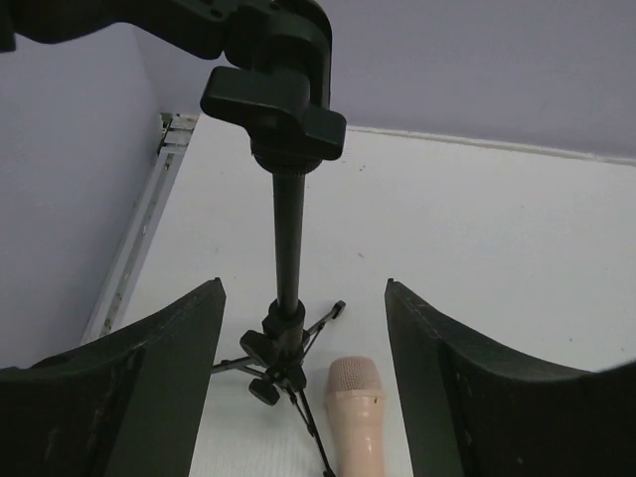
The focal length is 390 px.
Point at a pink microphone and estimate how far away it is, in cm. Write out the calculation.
Position in the image: (356, 397)
Opposite edges: (329, 416), (383, 416)
Span in the image = 383 - 329 = 54 px
True span ≈ 4.2 cm
Distance = focal length * true span / span in the image = 390 * 4.2 / 54 = 30.3 cm
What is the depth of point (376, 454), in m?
0.29
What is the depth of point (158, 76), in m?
0.49
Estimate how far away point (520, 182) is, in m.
0.51
